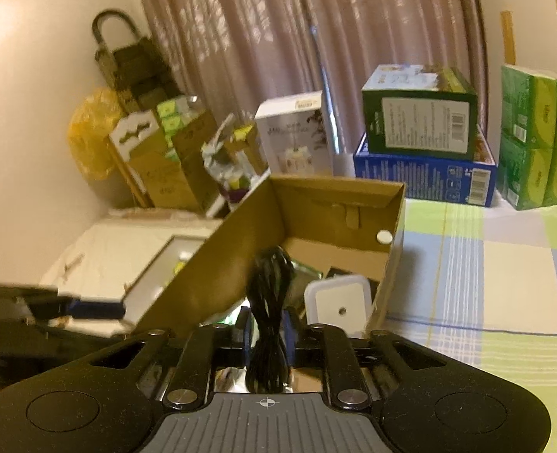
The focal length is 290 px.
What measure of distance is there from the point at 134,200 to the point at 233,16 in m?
1.23

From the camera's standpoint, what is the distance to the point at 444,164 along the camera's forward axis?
45.0 cm

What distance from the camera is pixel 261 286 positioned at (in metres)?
0.14

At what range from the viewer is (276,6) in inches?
47.01

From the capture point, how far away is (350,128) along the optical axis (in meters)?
1.53

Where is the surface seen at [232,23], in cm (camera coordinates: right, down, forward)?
(-24.6, -115.7, 133.8)

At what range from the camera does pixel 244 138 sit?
1.12 meters

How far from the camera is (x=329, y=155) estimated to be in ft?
1.89

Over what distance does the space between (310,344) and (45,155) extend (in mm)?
1686

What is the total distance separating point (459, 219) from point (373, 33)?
3.822ft

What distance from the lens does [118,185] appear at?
1.58m

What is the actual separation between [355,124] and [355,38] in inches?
19.05

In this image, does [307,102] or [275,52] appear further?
[275,52]

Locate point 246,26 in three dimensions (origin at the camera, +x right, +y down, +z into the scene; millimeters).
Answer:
(-166, -1118, 1332)

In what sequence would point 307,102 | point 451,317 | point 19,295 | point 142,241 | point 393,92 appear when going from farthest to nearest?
point 142,241 → point 307,102 → point 393,92 → point 451,317 → point 19,295

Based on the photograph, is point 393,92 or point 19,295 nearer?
point 19,295

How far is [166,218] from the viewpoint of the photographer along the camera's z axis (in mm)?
1264

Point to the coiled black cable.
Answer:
(270, 286)
